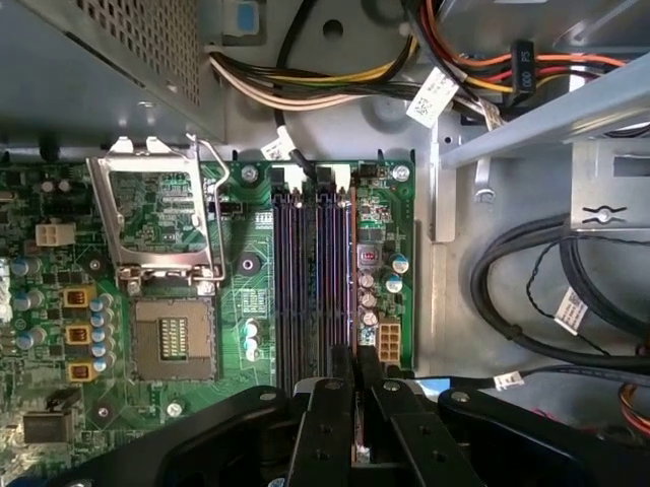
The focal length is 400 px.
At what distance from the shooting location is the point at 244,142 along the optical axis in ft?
0.65

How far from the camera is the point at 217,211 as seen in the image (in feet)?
0.58

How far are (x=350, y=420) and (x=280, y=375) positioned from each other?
0.10 m

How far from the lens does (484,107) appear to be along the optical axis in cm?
15.9

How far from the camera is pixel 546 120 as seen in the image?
0.325 ft

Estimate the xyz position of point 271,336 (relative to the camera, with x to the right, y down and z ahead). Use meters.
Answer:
(-0.027, 0.043, 0.197)

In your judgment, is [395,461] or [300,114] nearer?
[395,461]

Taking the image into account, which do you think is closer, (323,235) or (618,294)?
(323,235)

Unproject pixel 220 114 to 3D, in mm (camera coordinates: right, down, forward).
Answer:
(-50, -64, 189)

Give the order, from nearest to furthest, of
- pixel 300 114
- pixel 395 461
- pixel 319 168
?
pixel 395 461
pixel 319 168
pixel 300 114

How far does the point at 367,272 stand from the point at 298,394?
79mm

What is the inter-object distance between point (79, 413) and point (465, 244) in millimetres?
214

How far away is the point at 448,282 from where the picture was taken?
20.9cm

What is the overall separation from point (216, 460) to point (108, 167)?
0.426 ft

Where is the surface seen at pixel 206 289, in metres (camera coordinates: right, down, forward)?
(-0.057, 0.020, 0.193)

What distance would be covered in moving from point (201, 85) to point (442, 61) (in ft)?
0.31

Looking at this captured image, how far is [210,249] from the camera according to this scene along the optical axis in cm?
18.1

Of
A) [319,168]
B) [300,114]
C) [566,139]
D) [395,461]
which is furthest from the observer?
[300,114]

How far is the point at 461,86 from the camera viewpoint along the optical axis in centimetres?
15.5

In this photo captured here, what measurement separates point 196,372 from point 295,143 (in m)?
0.12

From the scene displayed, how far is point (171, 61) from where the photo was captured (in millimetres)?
129

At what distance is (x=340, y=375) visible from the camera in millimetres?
136

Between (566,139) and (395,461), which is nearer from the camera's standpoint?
(395,461)
